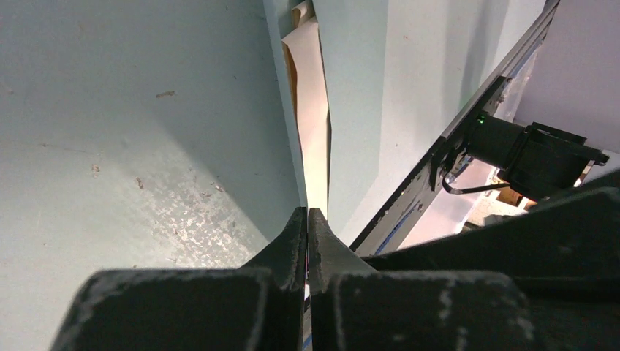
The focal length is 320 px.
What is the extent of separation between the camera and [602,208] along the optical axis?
77 mm

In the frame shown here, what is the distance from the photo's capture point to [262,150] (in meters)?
0.169

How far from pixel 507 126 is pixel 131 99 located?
44.2cm

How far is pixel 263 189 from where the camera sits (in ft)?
0.602

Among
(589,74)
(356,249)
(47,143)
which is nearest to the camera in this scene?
(47,143)

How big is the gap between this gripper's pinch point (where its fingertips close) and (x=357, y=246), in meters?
0.202

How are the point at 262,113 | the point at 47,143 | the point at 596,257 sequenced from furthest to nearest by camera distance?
the point at 262,113 → the point at 47,143 → the point at 596,257

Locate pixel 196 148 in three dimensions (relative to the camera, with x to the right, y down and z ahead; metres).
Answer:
(-0.051, -0.012, 0.138)

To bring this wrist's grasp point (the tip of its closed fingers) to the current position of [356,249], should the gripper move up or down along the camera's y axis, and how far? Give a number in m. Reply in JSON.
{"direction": "down", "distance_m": 0.060}

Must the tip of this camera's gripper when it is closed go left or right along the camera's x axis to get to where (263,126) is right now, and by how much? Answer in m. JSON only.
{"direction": "left", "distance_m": 0.023}

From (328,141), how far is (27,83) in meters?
0.133

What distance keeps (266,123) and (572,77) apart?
701 millimetres

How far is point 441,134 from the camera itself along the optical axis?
1.276ft

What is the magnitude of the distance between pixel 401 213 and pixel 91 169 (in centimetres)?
35.2

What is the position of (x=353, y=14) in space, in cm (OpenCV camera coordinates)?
(2.3, -8.9, 17.4)

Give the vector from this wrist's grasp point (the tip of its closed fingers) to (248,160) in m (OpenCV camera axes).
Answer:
(-0.032, -0.027, 0.015)

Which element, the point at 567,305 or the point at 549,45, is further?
the point at 549,45

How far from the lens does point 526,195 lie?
1.300 feet

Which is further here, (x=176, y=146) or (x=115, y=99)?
(x=176, y=146)

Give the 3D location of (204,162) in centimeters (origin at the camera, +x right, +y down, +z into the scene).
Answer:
(-5.0, -0.6, 14.4)

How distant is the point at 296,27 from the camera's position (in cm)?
14.3

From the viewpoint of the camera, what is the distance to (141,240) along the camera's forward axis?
0.138m

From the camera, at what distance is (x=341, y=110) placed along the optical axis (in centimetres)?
20.6

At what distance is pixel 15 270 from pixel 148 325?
116mm

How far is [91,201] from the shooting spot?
0.115 metres

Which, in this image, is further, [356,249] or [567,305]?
[356,249]

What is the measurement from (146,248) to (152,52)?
86 millimetres
